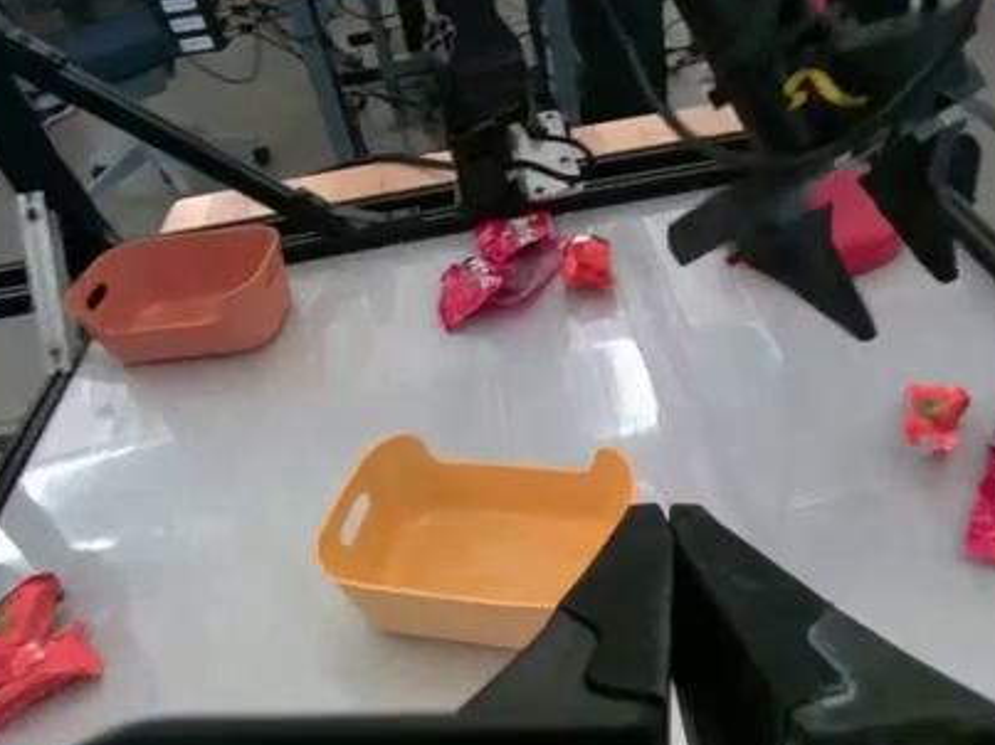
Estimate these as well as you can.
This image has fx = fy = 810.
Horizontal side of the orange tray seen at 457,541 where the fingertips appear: right
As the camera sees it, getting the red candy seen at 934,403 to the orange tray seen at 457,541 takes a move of 279 millimetres left, 79 millimetres down and 20 millimetres back.
